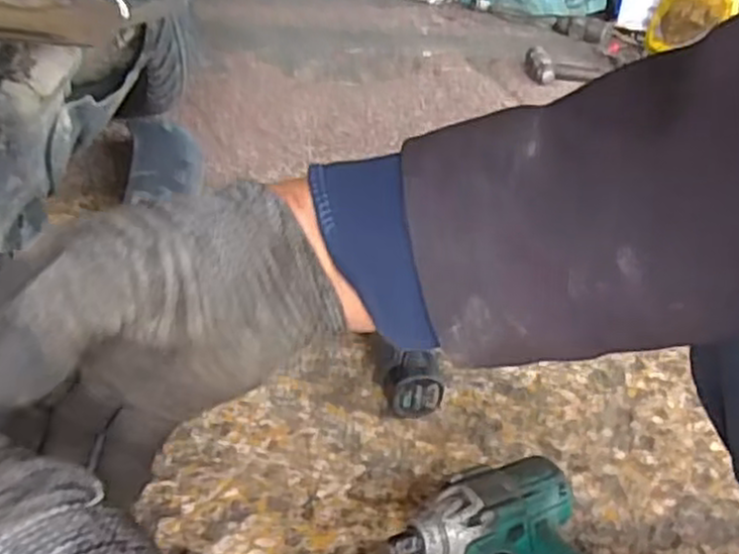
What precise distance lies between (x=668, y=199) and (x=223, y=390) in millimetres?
173

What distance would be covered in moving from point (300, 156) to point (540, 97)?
0.548m

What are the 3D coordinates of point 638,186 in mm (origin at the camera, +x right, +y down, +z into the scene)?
(87, -29, 243)

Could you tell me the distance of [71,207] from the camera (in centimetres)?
94.7

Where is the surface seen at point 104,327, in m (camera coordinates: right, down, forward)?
(-0.080, 0.016, 0.236)

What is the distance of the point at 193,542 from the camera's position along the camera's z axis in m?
0.551

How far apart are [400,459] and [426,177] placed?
41.3 cm

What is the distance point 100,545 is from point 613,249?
0.178m

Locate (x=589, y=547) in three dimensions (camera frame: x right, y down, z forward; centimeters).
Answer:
(17.0, 21.0, 56.7)

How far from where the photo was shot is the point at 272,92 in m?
1.307

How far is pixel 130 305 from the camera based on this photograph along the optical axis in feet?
0.771

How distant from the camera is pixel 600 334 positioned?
0.893ft

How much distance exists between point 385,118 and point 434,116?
10.8 cm

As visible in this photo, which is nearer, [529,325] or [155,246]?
[155,246]

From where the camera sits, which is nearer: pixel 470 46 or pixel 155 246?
pixel 155 246

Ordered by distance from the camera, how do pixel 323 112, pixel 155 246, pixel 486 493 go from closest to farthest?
pixel 155 246 → pixel 486 493 → pixel 323 112

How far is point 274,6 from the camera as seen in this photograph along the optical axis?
1697 mm

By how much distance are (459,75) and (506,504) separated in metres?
1.124

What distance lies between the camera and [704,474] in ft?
2.104

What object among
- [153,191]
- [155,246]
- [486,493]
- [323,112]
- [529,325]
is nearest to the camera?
[155,246]

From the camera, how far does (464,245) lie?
0.257m

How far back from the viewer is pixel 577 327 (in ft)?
0.886

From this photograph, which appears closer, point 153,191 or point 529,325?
point 529,325
